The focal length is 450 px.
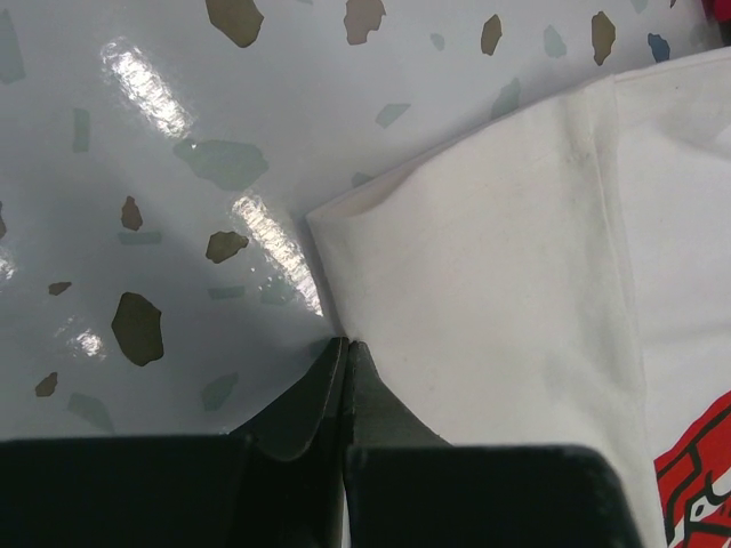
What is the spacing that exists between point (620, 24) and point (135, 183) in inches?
7.75

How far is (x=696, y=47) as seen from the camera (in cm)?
20.8

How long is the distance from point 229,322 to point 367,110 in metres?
0.079

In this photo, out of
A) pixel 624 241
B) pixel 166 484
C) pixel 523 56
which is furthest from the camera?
pixel 624 241

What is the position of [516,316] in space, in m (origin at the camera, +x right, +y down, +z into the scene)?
(0.058, 0.016, 0.180)

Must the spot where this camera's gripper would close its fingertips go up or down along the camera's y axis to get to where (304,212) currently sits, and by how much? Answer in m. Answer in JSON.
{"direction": "up", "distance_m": 0.045}

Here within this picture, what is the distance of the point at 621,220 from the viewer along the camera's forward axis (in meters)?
0.196

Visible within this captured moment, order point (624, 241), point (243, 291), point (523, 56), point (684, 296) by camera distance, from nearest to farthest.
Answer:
point (243, 291) < point (523, 56) < point (624, 241) < point (684, 296)

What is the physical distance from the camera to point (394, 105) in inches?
5.72

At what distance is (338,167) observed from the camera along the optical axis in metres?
0.141

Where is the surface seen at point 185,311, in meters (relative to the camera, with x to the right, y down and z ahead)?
(-0.054, 0.010, 0.128)

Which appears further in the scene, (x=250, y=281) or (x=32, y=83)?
(x=250, y=281)

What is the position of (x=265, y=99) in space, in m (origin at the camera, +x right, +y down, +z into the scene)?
(-0.031, -0.051, 0.127)

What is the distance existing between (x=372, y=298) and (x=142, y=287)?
7.0cm

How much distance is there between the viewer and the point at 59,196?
0.110 metres

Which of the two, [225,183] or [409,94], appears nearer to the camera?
[225,183]

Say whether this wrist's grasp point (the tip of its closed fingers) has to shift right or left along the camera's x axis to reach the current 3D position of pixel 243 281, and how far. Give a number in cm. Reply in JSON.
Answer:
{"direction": "left", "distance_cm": 3.1}

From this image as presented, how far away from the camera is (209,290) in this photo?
0.130 m

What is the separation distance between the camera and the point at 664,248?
0.213 meters

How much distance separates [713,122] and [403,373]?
0.187m

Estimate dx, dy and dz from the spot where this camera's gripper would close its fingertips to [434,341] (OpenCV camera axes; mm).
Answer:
(31, -1, 15)

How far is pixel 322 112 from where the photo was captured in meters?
0.135

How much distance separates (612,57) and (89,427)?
0.233m

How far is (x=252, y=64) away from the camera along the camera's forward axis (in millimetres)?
124

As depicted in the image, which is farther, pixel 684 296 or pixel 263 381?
pixel 684 296

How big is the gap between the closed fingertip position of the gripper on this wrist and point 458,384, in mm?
50

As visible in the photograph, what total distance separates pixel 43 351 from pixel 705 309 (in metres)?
0.291
